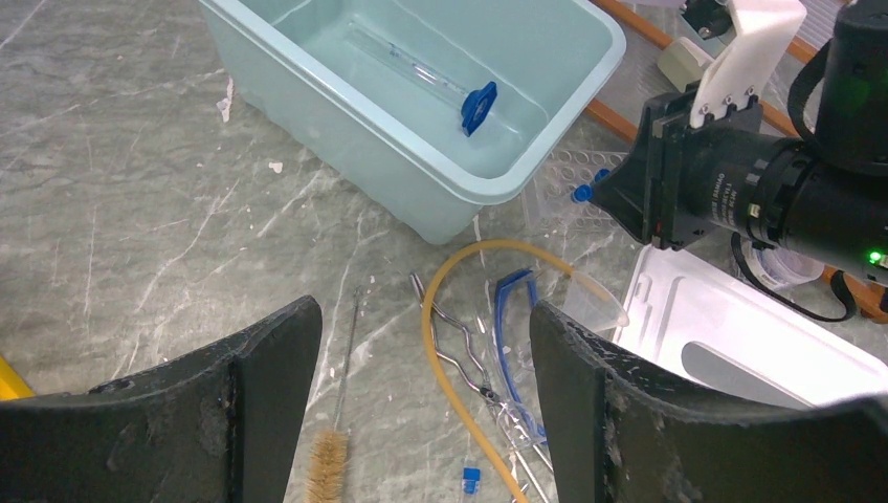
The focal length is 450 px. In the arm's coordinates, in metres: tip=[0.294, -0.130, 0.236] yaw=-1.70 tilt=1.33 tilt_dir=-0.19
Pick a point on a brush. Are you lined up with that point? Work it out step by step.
Brush: pixel (325, 479)
Going straight down, the gripper lands at: (367, 397)
Error right in the image ≈ -0.026 m
Error up in the image ≈ -0.057 m
Image right, in the arm's axes = (cos(yaw), sin(yaw)) = (cos(-1.70), sin(-1.70)) = (-0.129, -0.992)
Image up, in the arm's axes = (-sin(yaw), cos(yaw)) = (0.992, -0.129)
Move = error right · image right + error up · image up = -0.026 · (-0.129, -0.992) + (-0.057) · (0.992, -0.129) = (-0.053, 0.033) m
Target = tip + move = (0.294, -0.130) + (-0.053, 0.033) = (0.241, -0.097) m
Distance to move = √((-0.053)² + 0.033²) = 0.062 m
Lined up (within 0.02 m)? 0.062 ≥ 0.02, so no
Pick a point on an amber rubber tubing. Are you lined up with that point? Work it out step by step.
Amber rubber tubing: pixel (494, 243)
Going straight down, the gripper lands at: (367, 397)
Error right in the image ≈ 0.105 m
Error up in the image ≈ 0.139 m
Image right, in the arm's axes = (cos(yaw), sin(yaw)) = (cos(-1.70), sin(-1.70)) = (-0.129, -0.992)
Image up, in the arm's axes = (-sin(yaw), cos(yaw)) = (0.992, -0.129)
Move = error right · image right + error up · image up = 0.105 · (-0.129, -0.992) + 0.139 · (0.992, -0.129) = (0.124, -0.122) m
Target = tip + move = (0.294, -0.130) + (0.124, -0.122) = (0.418, -0.252) m
Distance to move = √(0.124² + (-0.122)²) = 0.174 m
Lined up (within 0.02 m)? 0.174 ≥ 0.02, so no
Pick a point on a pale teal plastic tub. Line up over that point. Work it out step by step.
Pale teal plastic tub: pixel (544, 46)
Going straight down, the gripper lands at: (367, 397)
Error right in the image ≈ 0.122 m
Error up in the image ≈ 0.283 m
Image right, in the arm's axes = (cos(yaw), sin(yaw)) = (cos(-1.70), sin(-1.70)) = (-0.129, -0.992)
Image up, in the arm's axes = (-sin(yaw), cos(yaw)) = (0.992, -0.129)
Move = error right · image right + error up · image up = 0.122 · (-0.129, -0.992) + 0.283 · (0.992, -0.129) = (0.265, -0.158) m
Target = tip + move = (0.294, -0.130) + (0.265, -0.158) = (0.559, -0.288) m
Distance to move = √(0.265² + (-0.158)²) = 0.309 m
Lined up before moving (within 0.02 m)? 0.309 ≥ 0.02, so no
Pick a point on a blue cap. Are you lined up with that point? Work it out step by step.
Blue cap: pixel (479, 102)
Going straight down, the gripper lands at: (367, 397)
Error right in the image ≈ 0.081 m
Error up in the image ≈ 0.265 m
Image right, in the arm's axes = (cos(yaw), sin(yaw)) = (cos(-1.70), sin(-1.70)) = (-0.129, -0.992)
Image up, in the arm's axes = (-sin(yaw), cos(yaw)) = (0.992, -0.129)
Move = error right · image right + error up · image up = 0.081 · (-0.129, -0.992) + 0.265 · (0.992, -0.129) = (0.252, -0.115) m
Target = tip + move = (0.294, -0.130) + (0.252, -0.115) = (0.546, -0.245) m
Distance to move = √(0.252² + (-0.115)²) = 0.277 m
Lined up (within 0.02 m)? 0.277 ≥ 0.02, so no
